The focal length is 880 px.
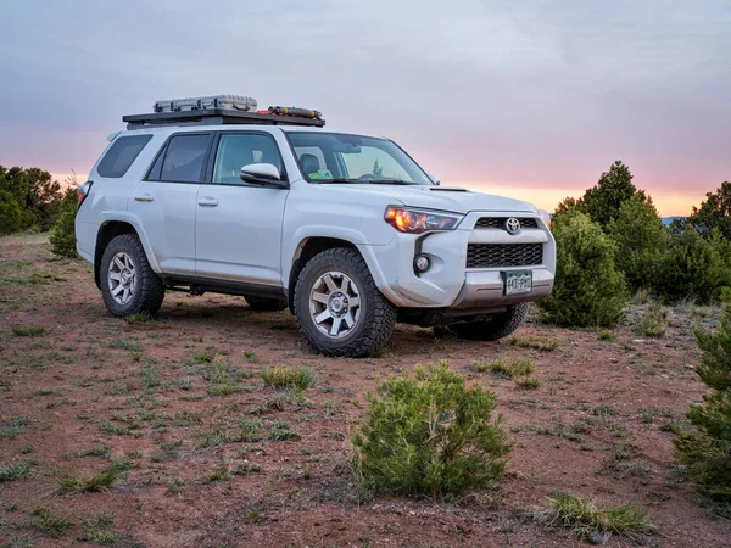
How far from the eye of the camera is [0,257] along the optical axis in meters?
19.4

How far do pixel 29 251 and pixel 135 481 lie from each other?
18.1m

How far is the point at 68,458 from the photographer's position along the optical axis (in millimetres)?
5012

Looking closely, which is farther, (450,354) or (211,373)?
(450,354)

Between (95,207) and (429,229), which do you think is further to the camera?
(95,207)

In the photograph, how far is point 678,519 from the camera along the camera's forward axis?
13.5 feet

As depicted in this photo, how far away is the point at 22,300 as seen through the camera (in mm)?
12086

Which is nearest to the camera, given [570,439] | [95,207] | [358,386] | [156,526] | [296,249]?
[156,526]

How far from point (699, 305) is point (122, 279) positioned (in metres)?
9.00

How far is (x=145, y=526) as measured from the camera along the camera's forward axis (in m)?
4.03

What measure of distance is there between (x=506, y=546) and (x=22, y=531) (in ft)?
7.07

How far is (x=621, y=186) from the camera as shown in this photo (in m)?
19.8

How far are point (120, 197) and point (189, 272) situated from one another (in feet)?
4.83

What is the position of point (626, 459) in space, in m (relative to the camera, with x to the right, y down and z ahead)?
(1.50, 1.07, 5.08)

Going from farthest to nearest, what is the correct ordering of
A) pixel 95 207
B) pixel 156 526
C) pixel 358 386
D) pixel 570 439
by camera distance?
pixel 95 207
pixel 358 386
pixel 570 439
pixel 156 526

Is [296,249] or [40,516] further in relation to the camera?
[296,249]

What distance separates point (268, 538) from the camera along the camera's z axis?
3.81 m

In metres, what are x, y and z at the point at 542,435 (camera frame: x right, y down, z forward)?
(1.11, 1.01, 5.55)

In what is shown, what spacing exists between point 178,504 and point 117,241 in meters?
6.45

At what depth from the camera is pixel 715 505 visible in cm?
425

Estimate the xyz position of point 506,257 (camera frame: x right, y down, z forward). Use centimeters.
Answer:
(128, -15, 804)

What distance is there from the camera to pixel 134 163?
10156mm

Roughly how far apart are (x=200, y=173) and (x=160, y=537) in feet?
19.4
